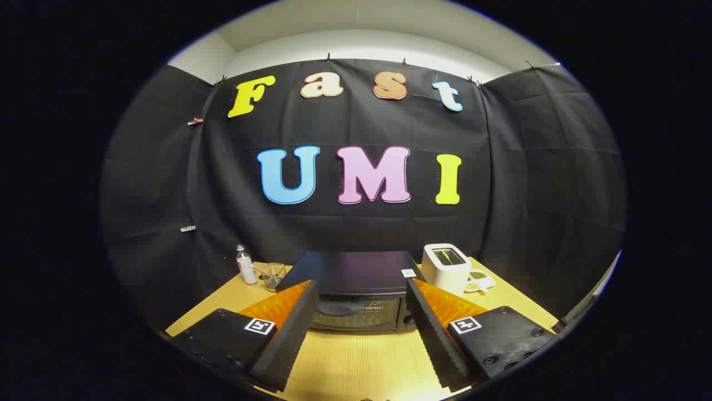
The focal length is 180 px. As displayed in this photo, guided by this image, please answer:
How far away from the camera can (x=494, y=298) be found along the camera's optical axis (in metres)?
0.419

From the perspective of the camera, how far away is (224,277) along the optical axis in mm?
787

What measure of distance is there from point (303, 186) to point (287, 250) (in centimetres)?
38.7

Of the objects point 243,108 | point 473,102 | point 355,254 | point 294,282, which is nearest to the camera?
point 294,282

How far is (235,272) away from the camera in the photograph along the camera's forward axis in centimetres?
80.9

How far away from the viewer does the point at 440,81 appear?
34.81 inches

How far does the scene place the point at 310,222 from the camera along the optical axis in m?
0.882

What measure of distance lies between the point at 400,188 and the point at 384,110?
515mm

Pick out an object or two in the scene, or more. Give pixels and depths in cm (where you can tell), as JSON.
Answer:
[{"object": "table", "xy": [361, 362]}, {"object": "bottle", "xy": [245, 266], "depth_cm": 54.5}, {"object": "white toaster", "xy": [446, 267], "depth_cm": 47.1}, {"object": "wire basket", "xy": [275, 275]}, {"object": "toaster oven", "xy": [356, 292], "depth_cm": 32.2}]

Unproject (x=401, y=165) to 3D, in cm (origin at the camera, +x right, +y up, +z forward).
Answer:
(20.8, 25.6, 91.2)

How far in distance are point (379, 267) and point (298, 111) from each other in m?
0.956

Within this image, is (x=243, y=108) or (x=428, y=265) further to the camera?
(x=243, y=108)

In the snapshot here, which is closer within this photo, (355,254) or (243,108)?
(355,254)

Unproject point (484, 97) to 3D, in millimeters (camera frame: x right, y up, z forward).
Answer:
(947, 975, 885)

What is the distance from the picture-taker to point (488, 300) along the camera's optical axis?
16.69 inches

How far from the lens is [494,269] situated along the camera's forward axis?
96.1 cm

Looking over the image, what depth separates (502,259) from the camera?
0.943 metres

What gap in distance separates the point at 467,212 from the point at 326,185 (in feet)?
2.748
